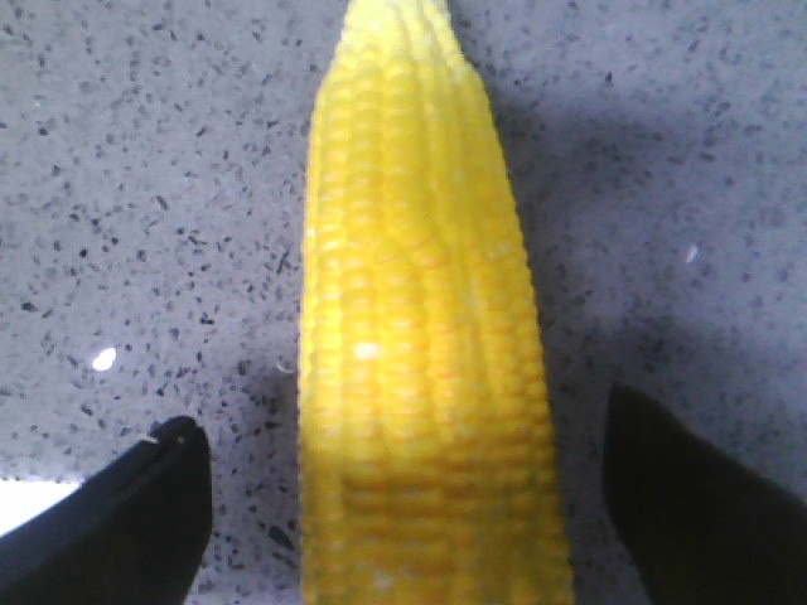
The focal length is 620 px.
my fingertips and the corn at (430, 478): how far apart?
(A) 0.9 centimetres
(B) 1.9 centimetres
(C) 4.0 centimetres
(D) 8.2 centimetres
(B)
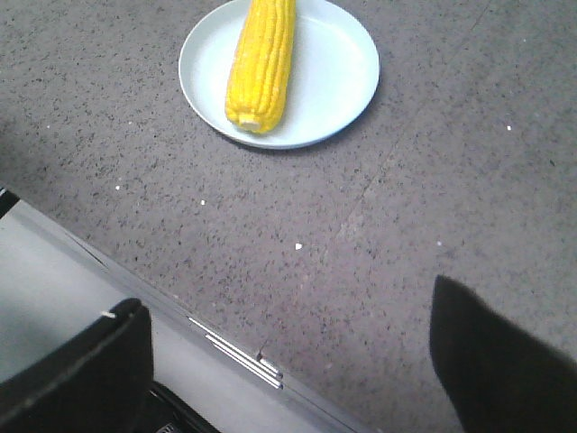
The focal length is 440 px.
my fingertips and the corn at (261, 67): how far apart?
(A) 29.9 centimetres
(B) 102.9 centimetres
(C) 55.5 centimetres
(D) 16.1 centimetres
(A)
